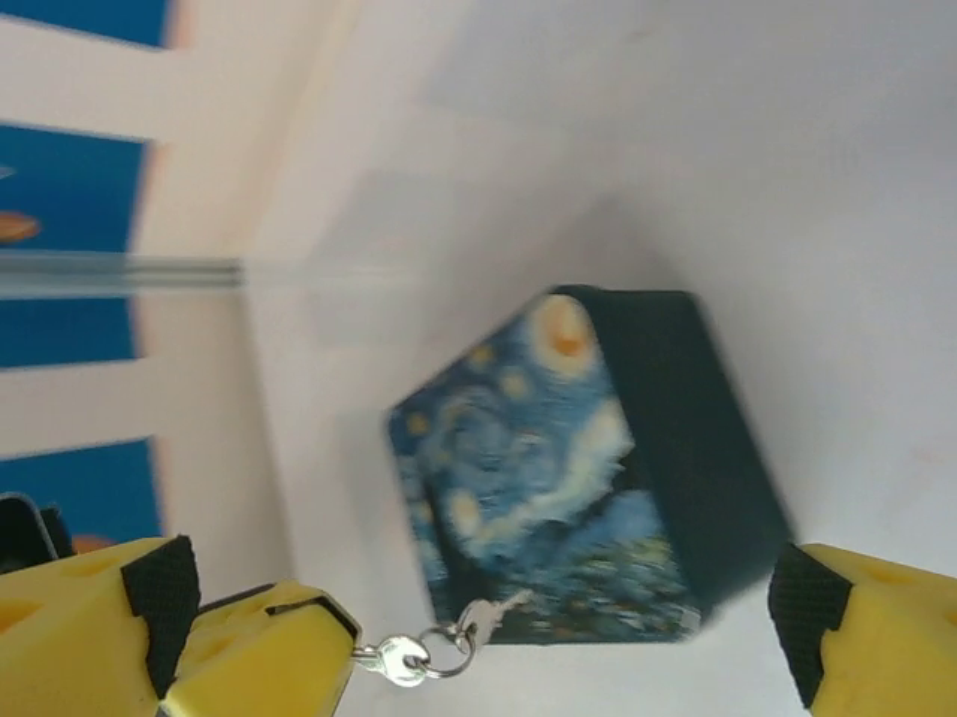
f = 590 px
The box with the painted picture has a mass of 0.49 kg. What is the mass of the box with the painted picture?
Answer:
0.49 kg
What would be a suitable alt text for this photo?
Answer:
A robot gripper with yellow fingers holds keys on a ring near a dark box decorated with a swirling night-sky painting.
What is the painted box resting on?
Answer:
The painted box is resting on a pale, whitish surface.
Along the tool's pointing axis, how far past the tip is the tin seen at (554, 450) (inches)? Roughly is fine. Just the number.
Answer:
5
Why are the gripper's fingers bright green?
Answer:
The gripper's fingers are not green; they are yellow with black bands.
